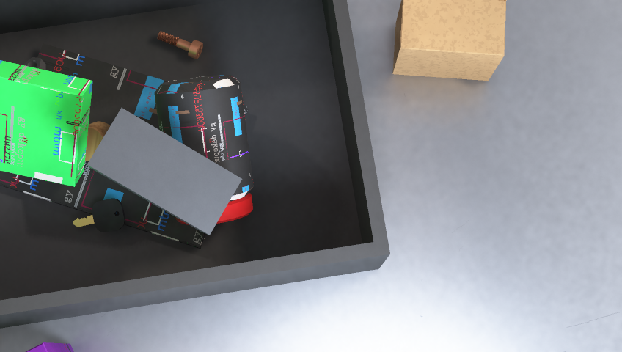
Check if the bolt seen at (183, 44) is closer to camera than the block seen at (164, 171). No
Compute the depth of the surface at (315, 144) in camera coordinates. (in meters) Tell me briefly. 0.810 metres.
Tell me the distance from the viewpoint to the surface at (316, 123). (in meters) Tell me briefly. It's 0.813 metres away.
What depth would a depth sensor at the camera report for the box seen at (449, 38)? (in meters) Tell me briefly. Roughly 0.755 metres.
How far does the camera sit from the surface at (168, 181)? (in meters) Tell me briefly. Roughly 0.663 metres.
Give the depth of the key seen at (104, 215) relative to the camera. (in meters) Tell me briefly. Approximately 0.785 metres.
